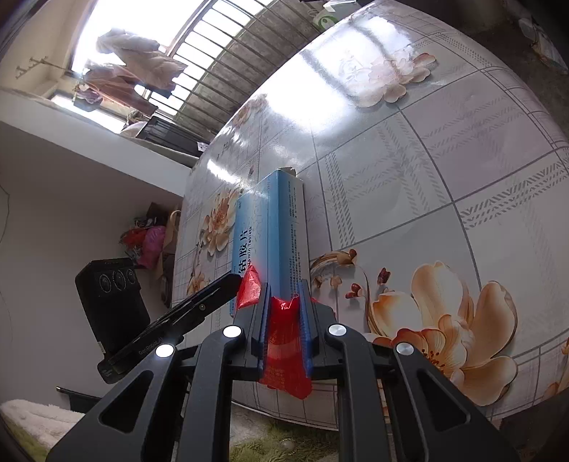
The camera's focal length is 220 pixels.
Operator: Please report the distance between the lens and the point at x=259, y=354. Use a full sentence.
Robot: The z-distance from the camera to the point at x=259, y=354 is 2.8in.
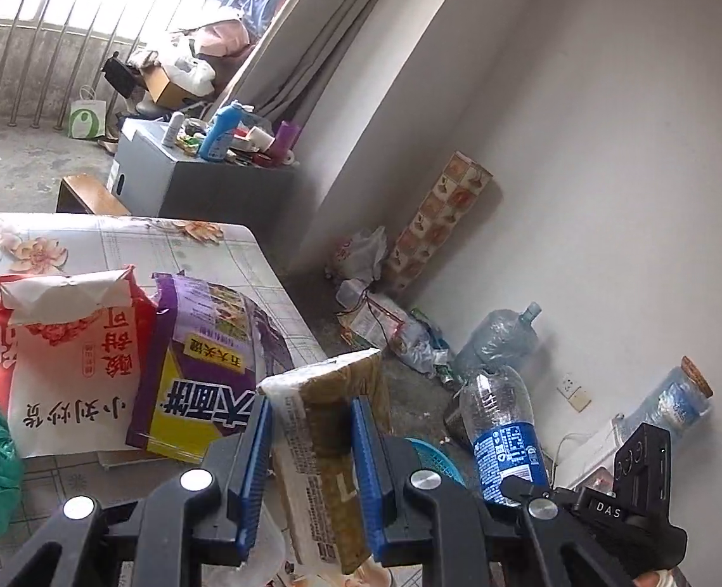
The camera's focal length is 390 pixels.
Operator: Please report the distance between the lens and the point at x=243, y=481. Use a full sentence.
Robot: The z-distance from the camera to the point at x=243, y=481 is 3.0in.
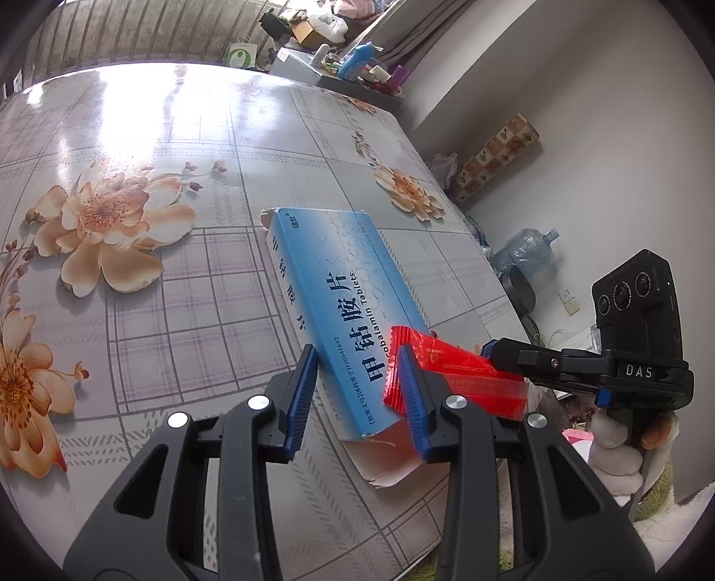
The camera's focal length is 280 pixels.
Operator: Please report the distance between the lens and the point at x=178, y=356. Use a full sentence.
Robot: The z-distance from the camera to the point at x=178, y=356 is 4.2in.
